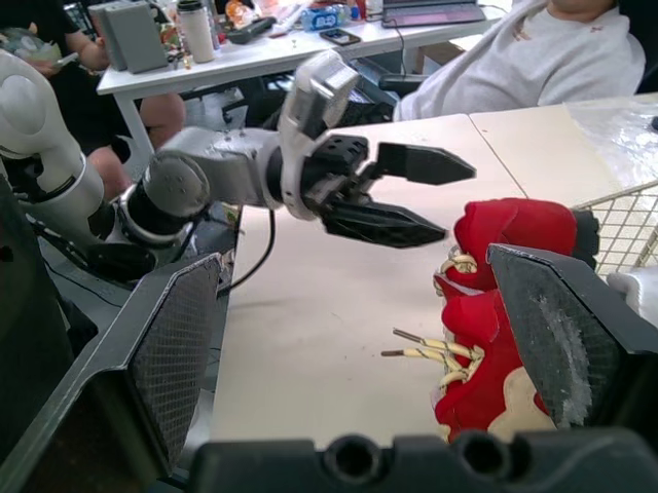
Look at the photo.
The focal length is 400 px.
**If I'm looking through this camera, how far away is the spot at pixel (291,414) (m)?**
Close to 0.345 metres.

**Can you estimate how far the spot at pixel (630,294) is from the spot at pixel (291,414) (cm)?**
~26.8 centimetres

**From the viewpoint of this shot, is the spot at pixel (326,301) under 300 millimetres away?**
no

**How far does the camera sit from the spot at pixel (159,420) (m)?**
It's 0.067 metres away.

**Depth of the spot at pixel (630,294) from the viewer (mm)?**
Its depth is about 177 millimetres.

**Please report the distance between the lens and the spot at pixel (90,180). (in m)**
0.336 metres or so.

